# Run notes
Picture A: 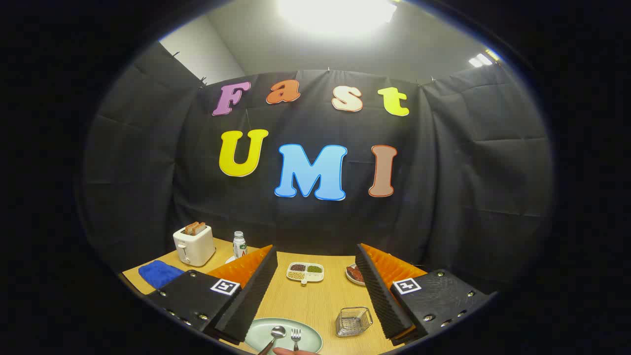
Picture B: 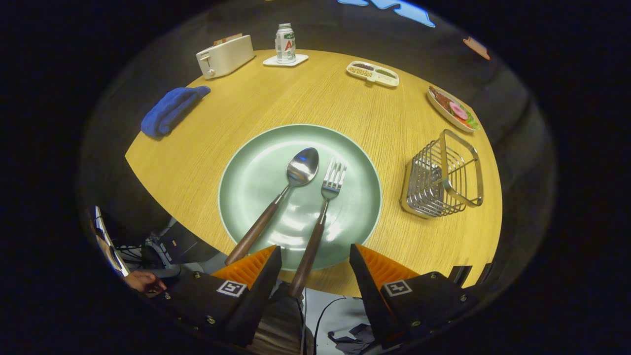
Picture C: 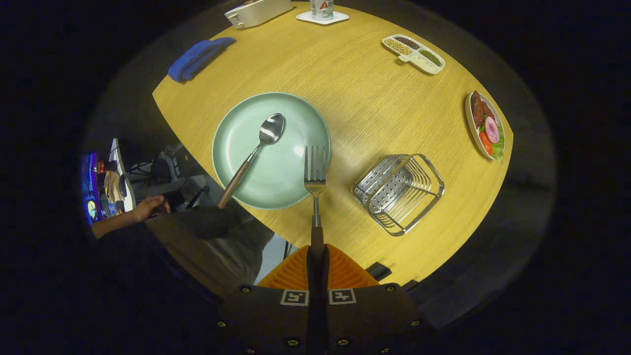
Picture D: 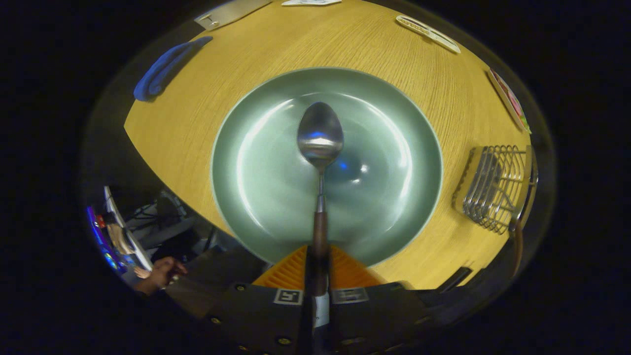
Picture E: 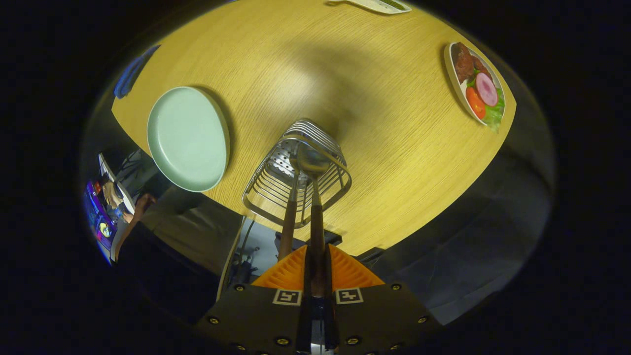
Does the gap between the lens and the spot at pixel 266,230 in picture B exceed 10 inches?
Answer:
No.
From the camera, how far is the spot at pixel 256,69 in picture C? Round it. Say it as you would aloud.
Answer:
Nine inches.
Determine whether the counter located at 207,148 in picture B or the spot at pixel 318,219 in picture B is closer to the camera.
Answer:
The spot at pixel 318,219 in picture B.
